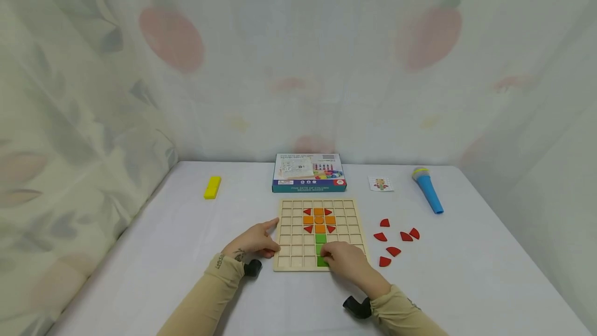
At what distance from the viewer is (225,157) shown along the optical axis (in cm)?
82.9

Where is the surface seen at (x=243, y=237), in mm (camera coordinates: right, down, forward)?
(-131, 165, 468)

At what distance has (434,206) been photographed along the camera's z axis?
631 mm

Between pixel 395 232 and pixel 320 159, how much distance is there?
1.125 feet

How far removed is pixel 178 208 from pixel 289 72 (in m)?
0.52

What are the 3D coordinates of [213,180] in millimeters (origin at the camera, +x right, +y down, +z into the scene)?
(-299, 47, 715)

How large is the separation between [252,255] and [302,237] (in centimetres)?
13.0

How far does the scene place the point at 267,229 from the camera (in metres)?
0.55

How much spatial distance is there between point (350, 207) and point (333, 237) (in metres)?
0.12

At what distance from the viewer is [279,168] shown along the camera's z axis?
0.72 meters

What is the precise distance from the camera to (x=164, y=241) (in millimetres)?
551

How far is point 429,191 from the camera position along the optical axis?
0.66 meters

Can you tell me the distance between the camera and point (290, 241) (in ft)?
1.78

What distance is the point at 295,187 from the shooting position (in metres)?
0.67

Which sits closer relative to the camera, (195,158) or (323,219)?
(323,219)

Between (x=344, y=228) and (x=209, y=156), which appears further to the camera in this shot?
(x=209, y=156)

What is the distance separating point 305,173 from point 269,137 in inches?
7.39

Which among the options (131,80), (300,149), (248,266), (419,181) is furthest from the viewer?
(300,149)

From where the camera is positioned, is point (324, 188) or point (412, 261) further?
point (324, 188)

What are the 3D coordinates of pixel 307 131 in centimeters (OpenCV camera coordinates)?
(1.0, -13.4, 72.5)

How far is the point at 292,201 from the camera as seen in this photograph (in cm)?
64.5

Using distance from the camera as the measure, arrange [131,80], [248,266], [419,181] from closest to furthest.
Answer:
[248,266] → [131,80] → [419,181]

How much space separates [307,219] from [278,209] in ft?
0.29
